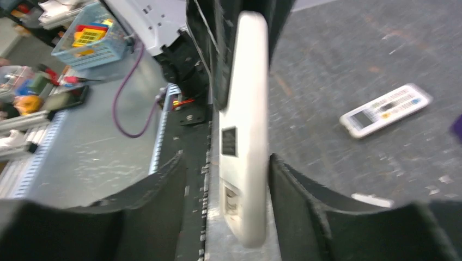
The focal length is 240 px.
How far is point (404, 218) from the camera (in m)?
0.03
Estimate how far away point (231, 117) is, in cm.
14.0
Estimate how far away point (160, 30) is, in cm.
41.8
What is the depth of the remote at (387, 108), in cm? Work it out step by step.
Physical span ~ 13.5 cm
Opposite edges: (347, 129), (423, 91)
Span in the image = sqrt((423 - 347)**2 + (129 - 91)**2) = 85 px
Depth = focal length * physical span / span in the image = 240 * 13.5 / 85 = 38.1 cm
